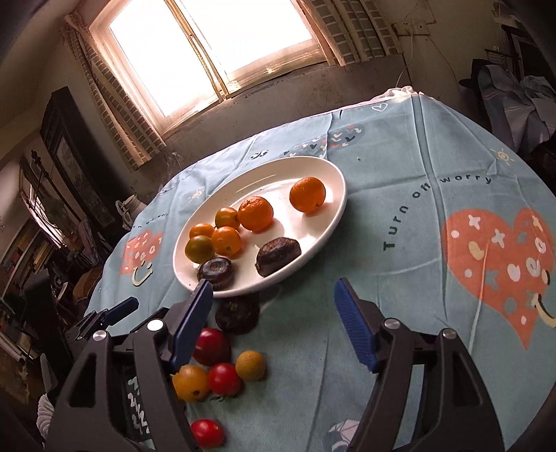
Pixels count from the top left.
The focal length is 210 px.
> Is the big orange-yellow fruit @ column 308, row 193 wider than 2 centimeters in width? Answer in JSON.
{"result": true}
> vertically in the picture, does the dark red round fruit @ column 225, row 382 go down or up to reach the white oval plate @ column 271, row 181? Answer in JSON.
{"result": "up"}
> To get to the red tomato @ column 213, row 344, does the white oval plate @ column 271, row 181 need to travel up or down in the frame? Answer in JSON.
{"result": "down"}
> With respect to the camera, is the red tomato @ column 213, row 344 moved farther or closer when it's brought to the white oval plate @ column 271, row 181? Answer in JSON.
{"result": "farther"}
> If the big orange-yellow fruit @ column 308, row 193 stays put, which way does the red tomato @ column 213, row 344 go to reach it, right or left? Answer in JSON.
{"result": "right"}
> Depth check: is the dark red round fruit @ column 225, row 382 closer to or farther from the camera than the big orange-yellow fruit @ column 308, row 193 is? Answer closer or farther. Answer in JSON.
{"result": "closer"}
